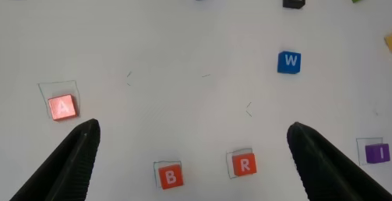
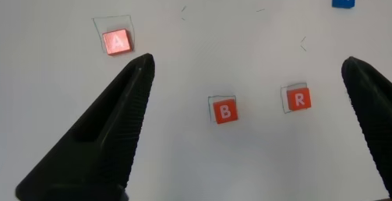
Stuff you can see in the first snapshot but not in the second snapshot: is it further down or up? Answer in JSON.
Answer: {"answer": "up"}
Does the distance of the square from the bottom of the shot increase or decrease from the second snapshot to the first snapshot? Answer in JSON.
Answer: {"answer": "decrease"}
